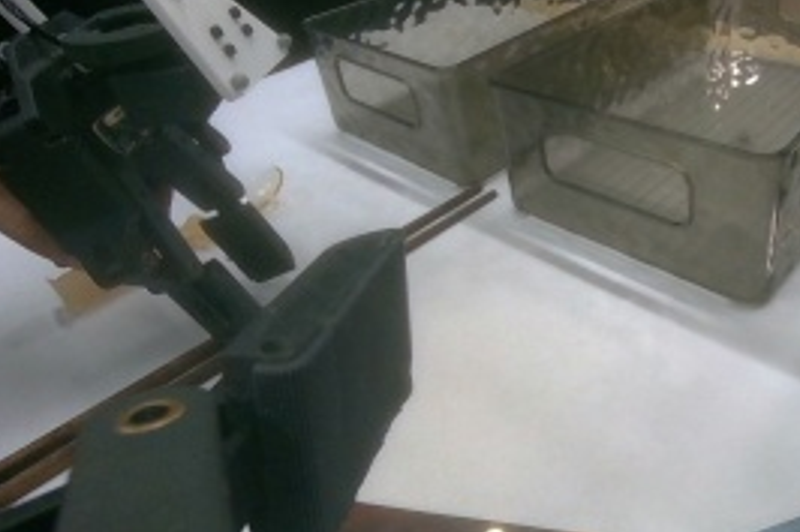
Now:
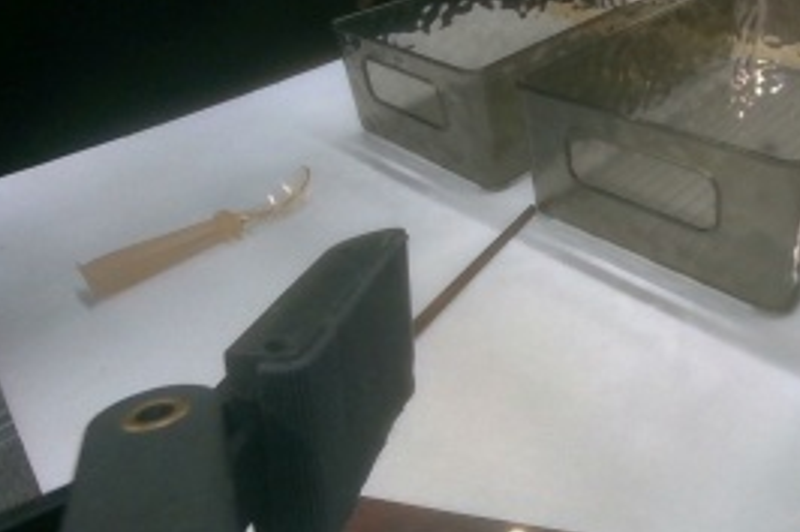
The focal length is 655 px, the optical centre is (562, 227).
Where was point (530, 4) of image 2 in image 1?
[505, 0]
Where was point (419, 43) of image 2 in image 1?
[392, 41]
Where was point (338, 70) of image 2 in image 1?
[310, 69]
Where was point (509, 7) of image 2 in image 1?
[484, 3]
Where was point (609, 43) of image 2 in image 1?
[582, 38]
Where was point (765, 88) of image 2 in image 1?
[741, 80]
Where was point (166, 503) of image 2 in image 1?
on the gripper
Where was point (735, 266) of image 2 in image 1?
[710, 259]
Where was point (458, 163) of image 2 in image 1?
[434, 162]
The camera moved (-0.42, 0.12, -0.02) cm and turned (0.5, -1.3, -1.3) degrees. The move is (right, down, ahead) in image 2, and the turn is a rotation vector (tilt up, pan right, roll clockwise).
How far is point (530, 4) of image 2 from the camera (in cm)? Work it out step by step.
Same point in image 1: (505, 0)
Lens distortion: small
Without the rotation = (505, 0) rotated by (-0.5, 1.3, 1.3) degrees = (525, 6)
Parallax in x = 525 − 530 = -5 px, too small to triangulate
Depth ≈ 54.6 cm
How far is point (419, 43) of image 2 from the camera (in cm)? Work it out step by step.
Same point in image 1: (392, 41)
Lens distortion: small
Without the rotation = (392, 41) rotated by (-0.5, 1.3, 1.3) degrees = (412, 45)
Parallax in x = 412 − 419 = -7 px, too small to triangulate
Depth ≈ 47.9 cm
